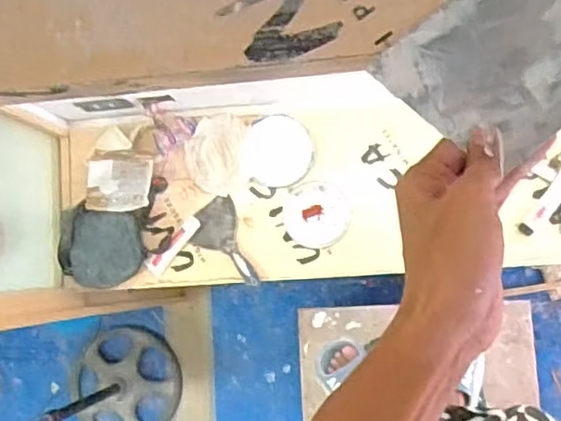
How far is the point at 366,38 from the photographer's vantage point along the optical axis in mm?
367

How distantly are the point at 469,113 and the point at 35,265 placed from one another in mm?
1503

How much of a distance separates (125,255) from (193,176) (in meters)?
0.246

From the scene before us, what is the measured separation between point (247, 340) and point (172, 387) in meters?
0.336

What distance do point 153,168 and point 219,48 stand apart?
1.151 meters

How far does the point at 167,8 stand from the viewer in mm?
387

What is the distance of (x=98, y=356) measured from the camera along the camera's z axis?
2.393 m

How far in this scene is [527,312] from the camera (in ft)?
5.199

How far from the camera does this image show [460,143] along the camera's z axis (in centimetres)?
35.1

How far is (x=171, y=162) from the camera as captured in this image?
150.9cm

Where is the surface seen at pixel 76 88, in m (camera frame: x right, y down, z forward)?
(-0.131, -0.079, 0.404)

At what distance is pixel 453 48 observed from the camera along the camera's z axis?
0.358m

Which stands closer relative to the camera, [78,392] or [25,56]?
[25,56]

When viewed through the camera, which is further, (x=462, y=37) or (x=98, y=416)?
(x=98, y=416)

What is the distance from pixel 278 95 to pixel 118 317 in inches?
50.75

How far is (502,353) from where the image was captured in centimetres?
159.4

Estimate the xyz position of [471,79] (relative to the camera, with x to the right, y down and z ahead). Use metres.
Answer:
(0.111, -0.076, 0.355)

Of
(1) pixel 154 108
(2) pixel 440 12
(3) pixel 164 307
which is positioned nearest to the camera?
(2) pixel 440 12

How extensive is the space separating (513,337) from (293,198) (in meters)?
0.687

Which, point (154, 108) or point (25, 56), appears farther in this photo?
point (154, 108)

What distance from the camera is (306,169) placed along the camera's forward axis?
4.787 ft

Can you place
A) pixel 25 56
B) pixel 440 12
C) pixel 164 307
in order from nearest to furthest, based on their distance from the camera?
pixel 440 12 → pixel 25 56 → pixel 164 307

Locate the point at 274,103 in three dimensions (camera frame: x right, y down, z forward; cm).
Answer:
(-1.3, -24.9, 144.3)
